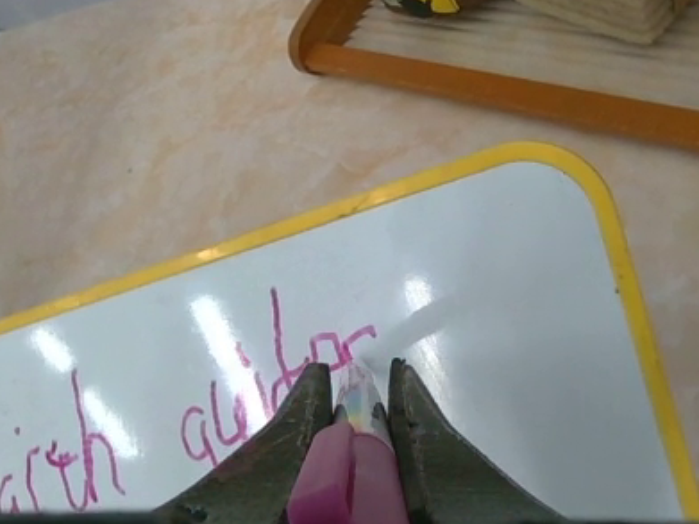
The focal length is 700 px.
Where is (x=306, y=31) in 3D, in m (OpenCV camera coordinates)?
(-0.030, -0.165, 0.509)

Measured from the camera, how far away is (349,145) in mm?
491

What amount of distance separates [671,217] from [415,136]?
17.5 cm

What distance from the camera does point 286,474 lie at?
8.8cm

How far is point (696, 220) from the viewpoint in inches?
13.65

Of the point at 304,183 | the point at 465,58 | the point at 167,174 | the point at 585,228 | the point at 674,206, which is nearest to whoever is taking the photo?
the point at 585,228

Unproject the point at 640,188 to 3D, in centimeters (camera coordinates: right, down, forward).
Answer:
(15.6, -3.9, 36.9)

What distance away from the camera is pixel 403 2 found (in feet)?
1.547

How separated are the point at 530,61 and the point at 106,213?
0.365 metres

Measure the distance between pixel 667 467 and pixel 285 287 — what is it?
126 millimetres

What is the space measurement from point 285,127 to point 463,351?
35.9cm

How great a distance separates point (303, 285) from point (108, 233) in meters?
0.407

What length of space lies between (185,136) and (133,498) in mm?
381

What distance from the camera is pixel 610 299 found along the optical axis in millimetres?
189

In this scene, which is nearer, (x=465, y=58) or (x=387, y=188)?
(x=387, y=188)

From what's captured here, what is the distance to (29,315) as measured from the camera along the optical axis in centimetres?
26.9

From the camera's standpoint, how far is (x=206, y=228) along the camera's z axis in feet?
1.732

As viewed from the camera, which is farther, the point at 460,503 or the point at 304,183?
the point at 304,183

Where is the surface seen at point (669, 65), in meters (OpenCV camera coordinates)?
(0.179, -0.110, 0.385)

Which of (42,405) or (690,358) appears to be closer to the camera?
(42,405)

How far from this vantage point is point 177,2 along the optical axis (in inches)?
27.14

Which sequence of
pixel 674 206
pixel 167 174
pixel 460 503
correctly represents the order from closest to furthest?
pixel 460 503 < pixel 674 206 < pixel 167 174

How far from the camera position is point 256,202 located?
0.512 metres
